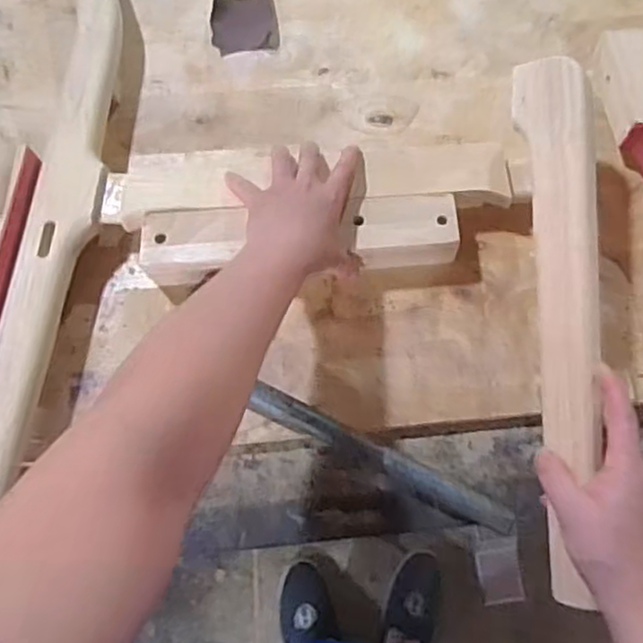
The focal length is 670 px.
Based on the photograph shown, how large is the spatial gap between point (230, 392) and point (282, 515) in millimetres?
246

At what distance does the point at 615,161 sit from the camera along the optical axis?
64.8cm

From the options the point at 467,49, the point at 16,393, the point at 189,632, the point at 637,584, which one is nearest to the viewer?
the point at 637,584

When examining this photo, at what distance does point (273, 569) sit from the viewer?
130.1cm

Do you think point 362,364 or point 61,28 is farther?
point 61,28

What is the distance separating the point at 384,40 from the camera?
71.0 cm

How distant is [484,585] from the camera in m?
1.233

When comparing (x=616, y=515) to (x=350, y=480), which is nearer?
(x=616, y=515)

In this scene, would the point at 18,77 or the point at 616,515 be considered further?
the point at 18,77

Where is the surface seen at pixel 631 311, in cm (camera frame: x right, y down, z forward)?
(29.7, -1.1, 61.8)

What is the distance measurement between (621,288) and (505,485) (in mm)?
214

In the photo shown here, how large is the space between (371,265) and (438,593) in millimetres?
827

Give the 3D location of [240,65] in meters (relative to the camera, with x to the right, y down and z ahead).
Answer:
(-0.090, -0.286, 0.714)

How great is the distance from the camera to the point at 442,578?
125.5 centimetres

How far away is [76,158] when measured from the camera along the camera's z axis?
636 mm

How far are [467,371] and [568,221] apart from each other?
17.2 centimetres

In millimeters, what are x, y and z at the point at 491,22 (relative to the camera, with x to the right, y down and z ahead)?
(197, -346, 706)

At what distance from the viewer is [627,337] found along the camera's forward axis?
613mm

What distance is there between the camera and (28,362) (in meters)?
0.596

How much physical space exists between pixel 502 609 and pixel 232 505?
78.5 centimetres

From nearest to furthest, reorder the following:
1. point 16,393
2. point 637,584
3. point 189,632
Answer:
point 637,584 < point 16,393 < point 189,632

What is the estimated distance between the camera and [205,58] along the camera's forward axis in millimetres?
718

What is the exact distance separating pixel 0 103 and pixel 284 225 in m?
0.418
